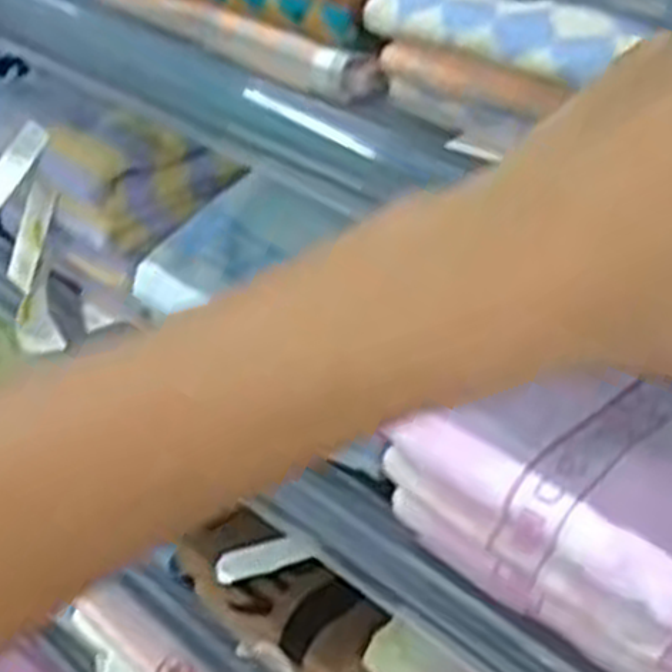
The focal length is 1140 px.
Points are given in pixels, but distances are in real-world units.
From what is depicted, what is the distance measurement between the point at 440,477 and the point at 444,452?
14 millimetres

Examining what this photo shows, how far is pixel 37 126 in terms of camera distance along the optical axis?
0.753 meters

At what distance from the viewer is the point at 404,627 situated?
0.742 meters

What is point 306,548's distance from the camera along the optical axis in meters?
0.787

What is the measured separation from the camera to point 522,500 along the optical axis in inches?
20.40

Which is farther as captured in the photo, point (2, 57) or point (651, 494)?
point (2, 57)

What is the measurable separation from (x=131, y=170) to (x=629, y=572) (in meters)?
0.407

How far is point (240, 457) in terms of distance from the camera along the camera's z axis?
0.274 meters

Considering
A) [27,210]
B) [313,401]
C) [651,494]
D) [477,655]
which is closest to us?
[313,401]

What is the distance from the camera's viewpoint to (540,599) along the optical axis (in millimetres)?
546

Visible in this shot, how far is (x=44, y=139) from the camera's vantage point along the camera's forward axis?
29.09 inches

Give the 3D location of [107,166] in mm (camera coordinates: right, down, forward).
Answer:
(-145, -108, 719)

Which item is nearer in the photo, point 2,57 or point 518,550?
point 518,550

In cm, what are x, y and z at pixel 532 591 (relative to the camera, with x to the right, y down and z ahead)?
(9.2, 12.0, 54.6)

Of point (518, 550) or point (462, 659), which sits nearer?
point (518, 550)

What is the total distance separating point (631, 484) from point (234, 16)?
0.278 metres

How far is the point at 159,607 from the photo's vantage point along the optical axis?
95.1 centimetres

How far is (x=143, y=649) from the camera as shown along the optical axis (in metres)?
1.003

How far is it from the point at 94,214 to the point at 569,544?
1.234 feet

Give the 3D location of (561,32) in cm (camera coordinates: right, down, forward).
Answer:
(8.1, -11.0, 42.2)

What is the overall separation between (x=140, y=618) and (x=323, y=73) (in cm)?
62.4

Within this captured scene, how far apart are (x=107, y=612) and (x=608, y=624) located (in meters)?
0.598

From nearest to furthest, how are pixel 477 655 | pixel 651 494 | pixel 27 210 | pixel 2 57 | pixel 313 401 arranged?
pixel 313 401, pixel 651 494, pixel 477 655, pixel 27 210, pixel 2 57
